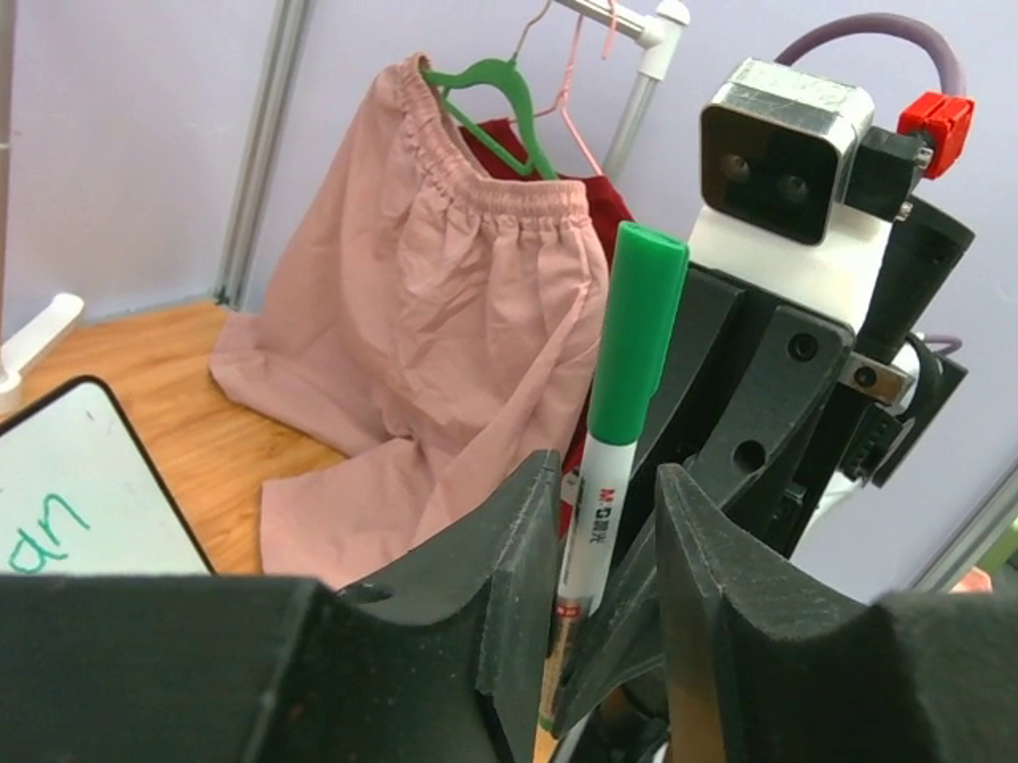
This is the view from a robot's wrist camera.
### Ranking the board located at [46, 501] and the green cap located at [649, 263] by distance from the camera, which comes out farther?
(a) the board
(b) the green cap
a

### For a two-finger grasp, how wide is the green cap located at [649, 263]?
0.5 in

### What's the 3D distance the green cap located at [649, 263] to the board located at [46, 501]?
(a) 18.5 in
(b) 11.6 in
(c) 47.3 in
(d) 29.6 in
a

